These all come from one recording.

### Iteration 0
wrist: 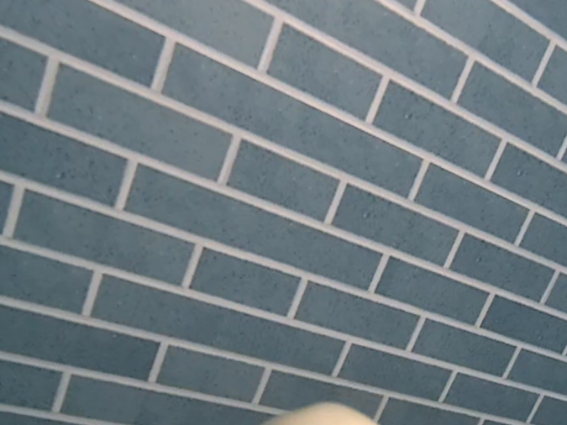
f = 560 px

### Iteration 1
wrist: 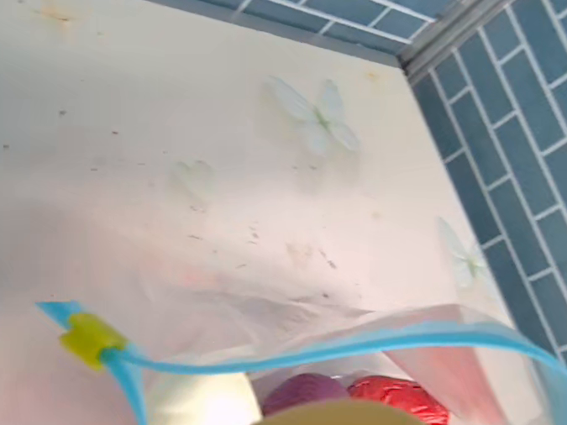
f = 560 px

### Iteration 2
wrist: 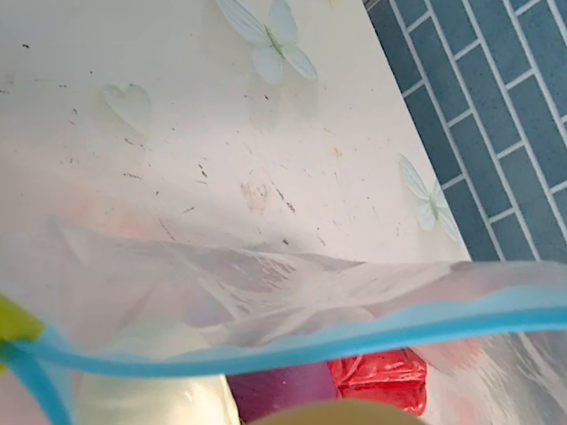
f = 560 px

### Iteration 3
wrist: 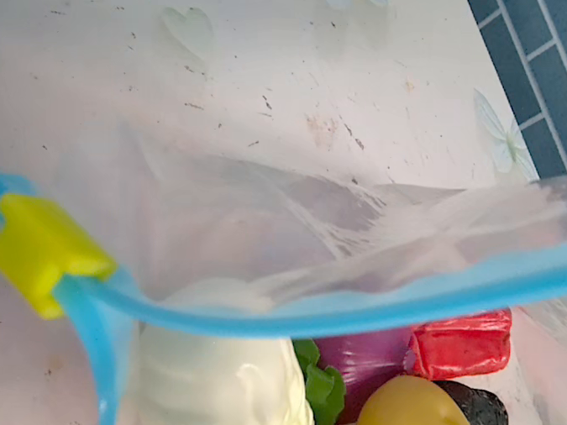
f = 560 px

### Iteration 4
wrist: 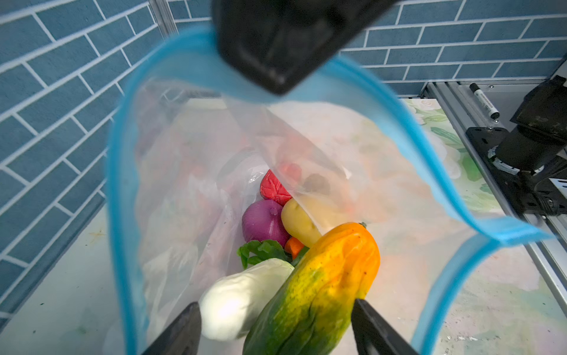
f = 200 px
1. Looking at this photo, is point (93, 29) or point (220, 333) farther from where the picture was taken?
Point (93, 29).
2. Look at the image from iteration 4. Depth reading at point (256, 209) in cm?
About 26.6 cm.
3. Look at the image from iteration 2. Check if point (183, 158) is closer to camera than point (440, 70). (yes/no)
Yes.
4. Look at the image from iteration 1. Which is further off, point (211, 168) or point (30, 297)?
Point (211, 168).
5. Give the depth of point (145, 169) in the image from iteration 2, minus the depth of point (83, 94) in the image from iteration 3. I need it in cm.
7.0 cm.
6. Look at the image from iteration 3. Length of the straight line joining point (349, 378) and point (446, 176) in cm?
About 26.2 cm.
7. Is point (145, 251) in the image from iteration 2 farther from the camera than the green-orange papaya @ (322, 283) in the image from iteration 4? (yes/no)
Yes.
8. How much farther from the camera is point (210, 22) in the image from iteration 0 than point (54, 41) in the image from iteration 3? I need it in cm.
11.6 cm.
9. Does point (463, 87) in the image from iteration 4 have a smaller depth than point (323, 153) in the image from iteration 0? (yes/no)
No.
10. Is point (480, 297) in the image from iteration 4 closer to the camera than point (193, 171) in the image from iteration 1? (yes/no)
Yes.
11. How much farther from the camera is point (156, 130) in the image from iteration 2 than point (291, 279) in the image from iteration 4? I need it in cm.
28.0 cm.
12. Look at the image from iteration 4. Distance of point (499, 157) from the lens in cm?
About 35.9 cm.
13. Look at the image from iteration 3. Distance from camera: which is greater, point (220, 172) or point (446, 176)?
Point (446, 176).
